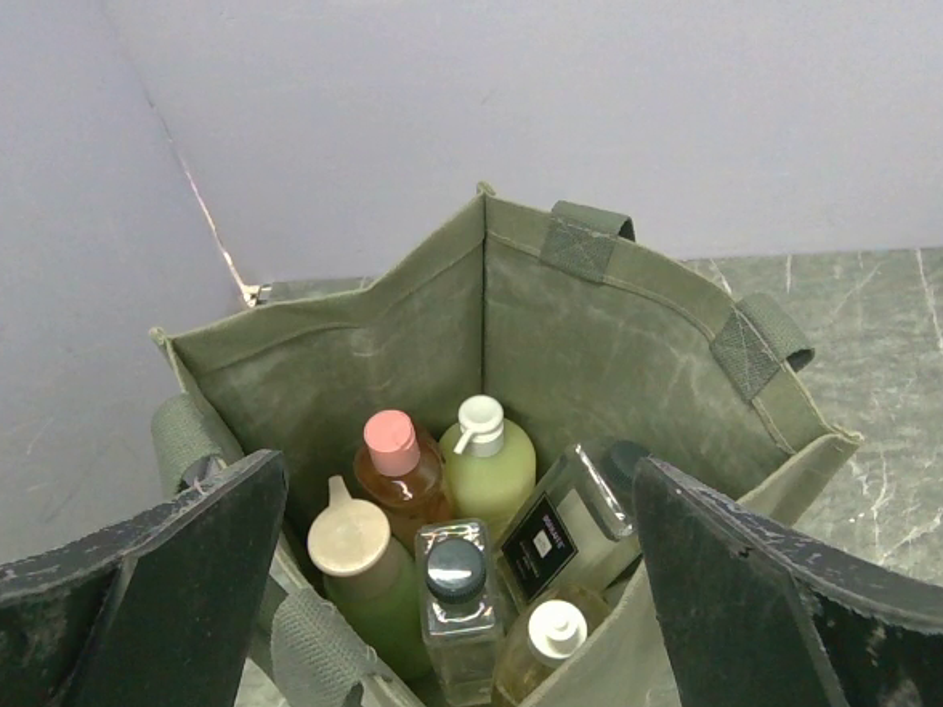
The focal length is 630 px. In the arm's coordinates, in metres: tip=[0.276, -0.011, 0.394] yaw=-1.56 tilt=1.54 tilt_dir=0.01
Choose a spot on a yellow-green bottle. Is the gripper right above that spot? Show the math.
Yellow-green bottle: pixel (488, 452)
Spot straight below the gripper: (492, 705)
Offset right in the image ≈ 0.000 m
Offset up in the image ≈ 0.161 m
Image right, in the arm's axes = (cos(yaw), sin(yaw)) = (cos(-1.56), sin(-1.56)) = (0.011, -1.000)
Image up, in the arm's axes = (-sin(yaw), cos(yaw)) = (1.000, 0.011)
Move = offset right * image right + offset up * image up = 0.000 * (0.011, -1.000) + 0.161 * (1.000, 0.011) = (0.161, 0.002) m
New position = tip + move = (0.276, -0.011) + (0.161, 0.002) = (0.437, -0.009) m
Distance to move = sqrt(0.161^2 + 0.002^2) = 0.161 m
Lined up (within 0.02 m)? 0.161 >= 0.02, so no
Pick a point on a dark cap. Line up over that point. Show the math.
Dark cap: pixel (456, 565)
Spot straight below the gripper: (492, 705)
Offset right in the image ≈ -0.017 m
Offset up in the image ≈ 0.062 m
Image right, in the arm's axes = (cos(yaw), sin(yaw)) = (cos(-1.56), sin(-1.56)) = (0.011, -1.000)
Image up, in the arm's axes = (-sin(yaw), cos(yaw)) = (1.000, 0.011)
Move = offset right * image right + offset up * image up = -0.017 * (0.011, -1.000) + 0.062 * (1.000, 0.011) = (0.062, 0.018) m
New position = tip + move = (0.276, -0.011) + (0.062, 0.018) = (0.338, 0.007) m
Distance to move = sqrt(0.062^2 + 0.018^2) = 0.065 m
Lined up before moving (within 0.02 m)? 0.065 >= 0.02, so no
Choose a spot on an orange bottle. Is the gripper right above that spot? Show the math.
Orange bottle: pixel (398, 465)
Spot straight below the gripper: (492, 705)
Offset right in the image ≈ -0.055 m
Offset up in the image ≈ 0.126 m
Image right, in the arm's axes = (cos(yaw), sin(yaw)) = (cos(-1.56), sin(-1.56)) = (0.011, -1.000)
Image up, in the arm's axes = (-sin(yaw), cos(yaw)) = (1.000, 0.011)
Move = offset right * image right + offset up * image up = -0.055 * (0.011, -1.000) + 0.126 * (1.000, 0.011) = (0.125, 0.056) m
New position = tip + move = (0.276, -0.011) + (0.125, 0.056) = (0.401, 0.045) m
Distance to move = sqrt(0.125^2 + 0.056^2) = 0.137 m
Lined up (within 0.02 m)? 0.137 >= 0.02, so no
